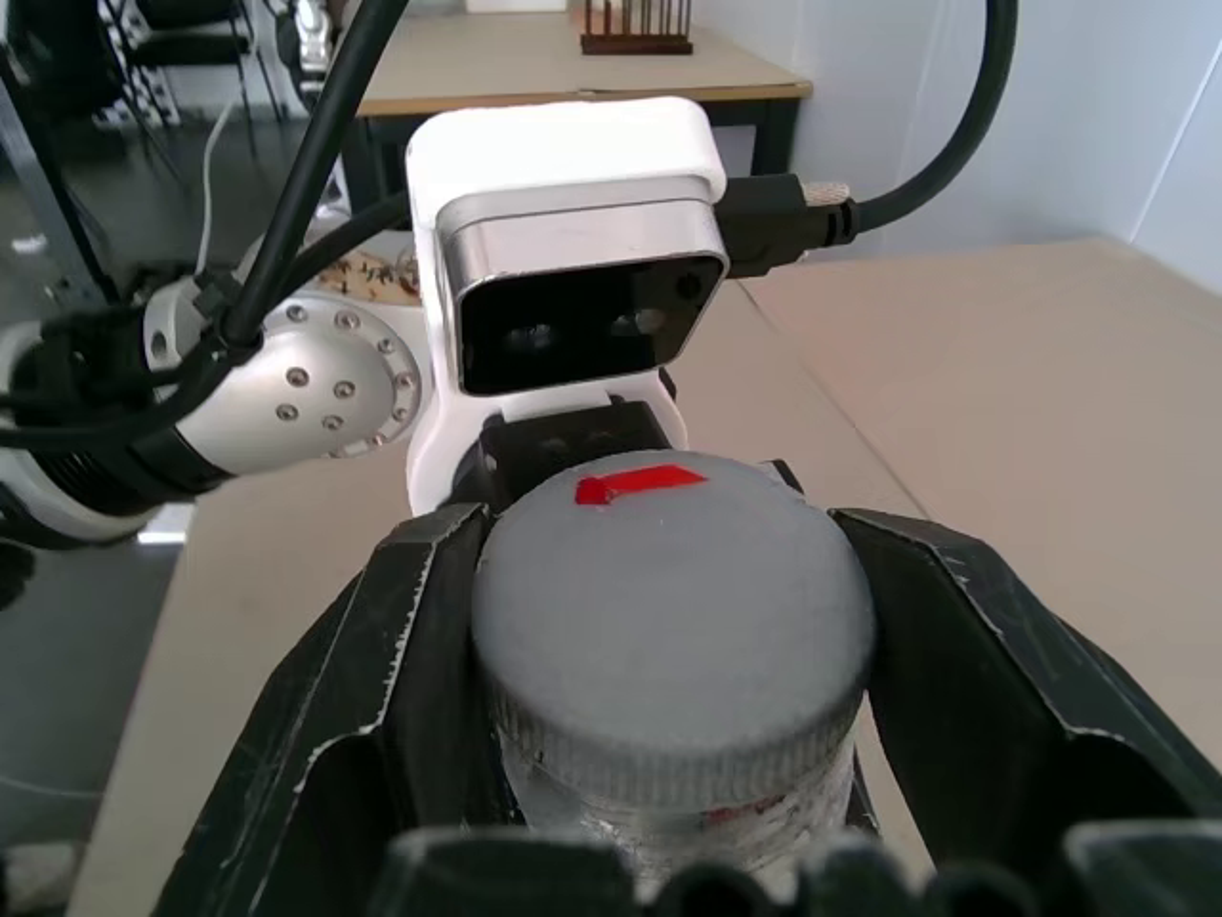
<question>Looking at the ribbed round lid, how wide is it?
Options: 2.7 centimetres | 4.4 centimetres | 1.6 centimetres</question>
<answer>4.4 centimetres</answer>
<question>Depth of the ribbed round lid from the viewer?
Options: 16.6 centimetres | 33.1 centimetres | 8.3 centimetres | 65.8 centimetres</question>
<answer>8.3 centimetres</answer>
